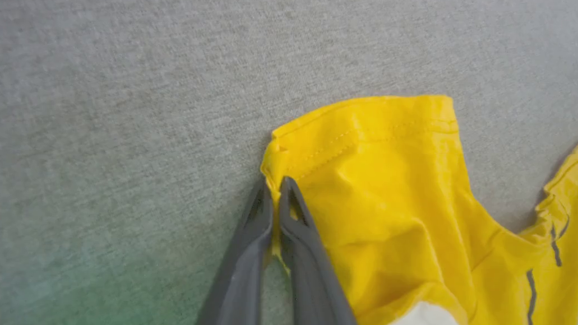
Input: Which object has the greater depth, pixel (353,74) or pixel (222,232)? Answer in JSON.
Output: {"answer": "pixel (353,74)"}
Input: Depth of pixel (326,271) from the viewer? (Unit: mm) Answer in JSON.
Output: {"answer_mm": 67}
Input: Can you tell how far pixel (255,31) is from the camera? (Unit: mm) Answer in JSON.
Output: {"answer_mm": 107}
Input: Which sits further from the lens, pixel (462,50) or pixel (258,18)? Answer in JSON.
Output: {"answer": "pixel (462,50)"}
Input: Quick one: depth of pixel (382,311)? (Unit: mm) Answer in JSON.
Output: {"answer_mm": 93}
